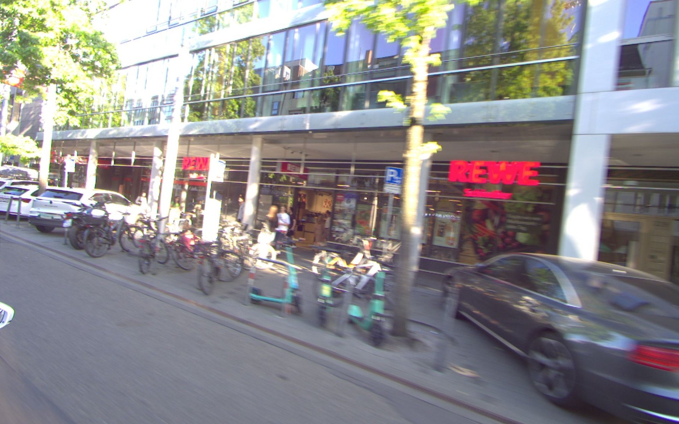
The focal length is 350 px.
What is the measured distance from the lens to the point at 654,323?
3.20 metres

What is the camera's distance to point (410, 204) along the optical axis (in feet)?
17.3

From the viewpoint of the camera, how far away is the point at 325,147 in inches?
491

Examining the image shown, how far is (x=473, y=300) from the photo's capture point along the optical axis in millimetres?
5731

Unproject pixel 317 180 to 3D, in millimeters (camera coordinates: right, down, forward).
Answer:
(-1036, -1729, 15360)

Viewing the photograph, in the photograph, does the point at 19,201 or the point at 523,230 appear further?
the point at 19,201

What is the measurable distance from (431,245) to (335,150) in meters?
4.74

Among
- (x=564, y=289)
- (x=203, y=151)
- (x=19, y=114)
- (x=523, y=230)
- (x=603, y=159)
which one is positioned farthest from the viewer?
(x=19, y=114)

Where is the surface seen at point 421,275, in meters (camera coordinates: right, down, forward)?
(2.67, 1.73, 11.66)

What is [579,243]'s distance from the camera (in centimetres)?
708

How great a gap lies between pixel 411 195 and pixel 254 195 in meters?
8.75

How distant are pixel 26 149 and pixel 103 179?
15037mm

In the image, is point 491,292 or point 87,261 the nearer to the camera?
point 491,292

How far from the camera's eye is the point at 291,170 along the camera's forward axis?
45.1ft

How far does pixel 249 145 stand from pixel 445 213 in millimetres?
7906

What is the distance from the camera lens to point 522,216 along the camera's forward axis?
10912 mm

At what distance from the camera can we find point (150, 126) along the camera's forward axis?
51.6ft

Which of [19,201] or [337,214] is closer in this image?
[19,201]

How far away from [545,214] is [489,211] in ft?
5.23

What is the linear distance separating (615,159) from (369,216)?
777 cm

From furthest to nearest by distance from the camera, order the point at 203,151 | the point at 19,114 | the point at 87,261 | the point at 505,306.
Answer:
1. the point at 19,114
2. the point at 203,151
3. the point at 87,261
4. the point at 505,306

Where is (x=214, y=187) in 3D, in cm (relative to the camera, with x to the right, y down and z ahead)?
(-674, -175, 1862)

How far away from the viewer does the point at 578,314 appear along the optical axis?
364cm
